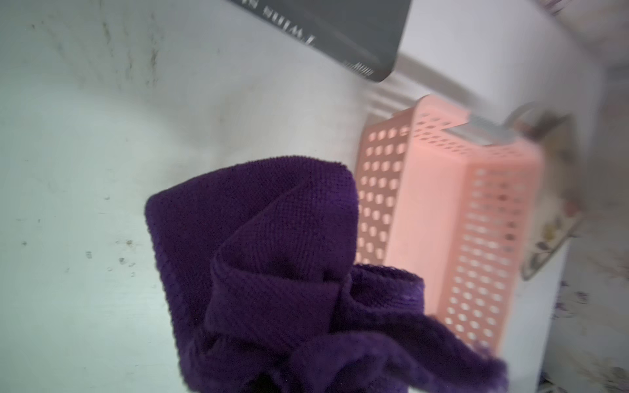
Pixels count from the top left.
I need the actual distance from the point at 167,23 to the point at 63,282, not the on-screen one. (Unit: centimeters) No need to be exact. Around 21 cm
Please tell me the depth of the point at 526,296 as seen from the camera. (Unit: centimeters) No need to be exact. Around 46 cm
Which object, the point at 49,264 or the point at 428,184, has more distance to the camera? The point at 428,184
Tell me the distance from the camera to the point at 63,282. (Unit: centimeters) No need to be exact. Around 18 cm
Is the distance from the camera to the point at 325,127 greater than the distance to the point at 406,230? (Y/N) N
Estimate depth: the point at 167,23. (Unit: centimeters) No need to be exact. Around 18 cm
